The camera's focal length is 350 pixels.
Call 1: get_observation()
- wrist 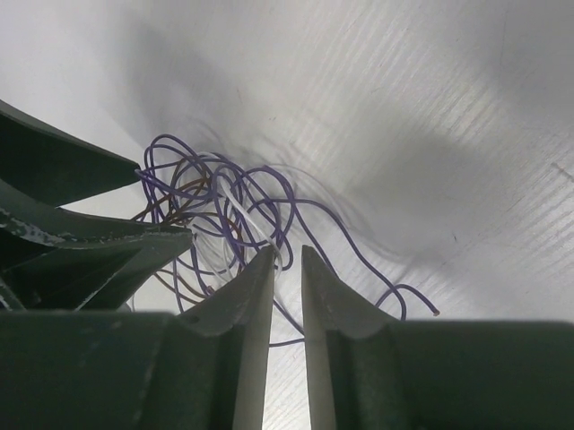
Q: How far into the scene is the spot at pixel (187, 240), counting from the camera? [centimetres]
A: Somewhere near 19cm.
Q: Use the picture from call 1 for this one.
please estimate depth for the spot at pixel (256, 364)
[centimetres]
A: Depth: 8cm.
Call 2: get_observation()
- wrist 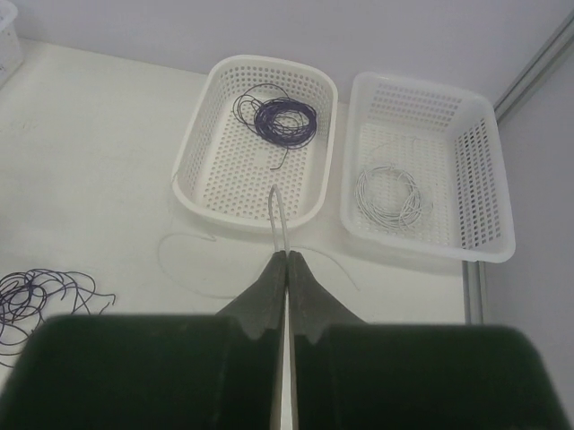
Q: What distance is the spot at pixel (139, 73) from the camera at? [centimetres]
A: About 74cm from the camera.
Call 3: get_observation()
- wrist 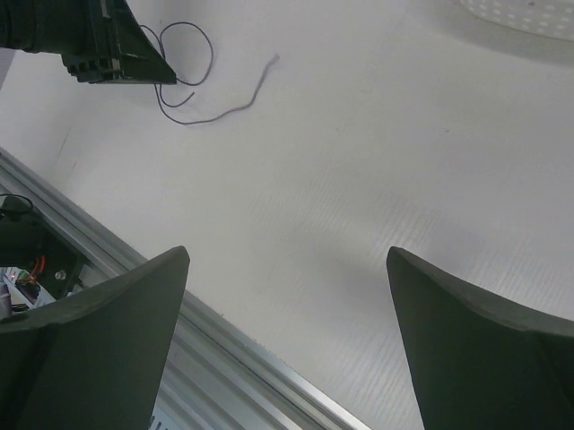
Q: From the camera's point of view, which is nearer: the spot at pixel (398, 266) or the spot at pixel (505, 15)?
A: It looks like the spot at pixel (398, 266) is nearer.
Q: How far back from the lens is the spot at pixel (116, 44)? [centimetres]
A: Somewhere near 32cm.
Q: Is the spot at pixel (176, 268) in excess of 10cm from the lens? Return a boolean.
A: True
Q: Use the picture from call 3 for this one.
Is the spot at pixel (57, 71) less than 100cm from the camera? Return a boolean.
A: True
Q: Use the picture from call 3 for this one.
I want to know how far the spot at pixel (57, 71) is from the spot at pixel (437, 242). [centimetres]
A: Close to 59cm.
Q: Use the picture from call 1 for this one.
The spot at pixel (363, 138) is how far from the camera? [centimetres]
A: The depth is 15cm.
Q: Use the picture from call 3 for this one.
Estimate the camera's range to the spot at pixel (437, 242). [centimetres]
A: Close to 29cm.
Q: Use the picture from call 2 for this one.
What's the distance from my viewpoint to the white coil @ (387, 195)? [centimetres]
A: The depth is 65cm.
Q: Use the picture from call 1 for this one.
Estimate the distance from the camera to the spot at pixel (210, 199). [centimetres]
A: I'd estimate 21cm.
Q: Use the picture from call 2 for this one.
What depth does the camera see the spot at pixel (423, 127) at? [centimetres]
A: Estimated at 73cm.
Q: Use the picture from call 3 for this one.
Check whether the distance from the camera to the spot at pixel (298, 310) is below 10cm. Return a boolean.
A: False
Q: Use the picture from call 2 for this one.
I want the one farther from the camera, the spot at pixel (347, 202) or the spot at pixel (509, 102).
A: The spot at pixel (509, 102) is further away.
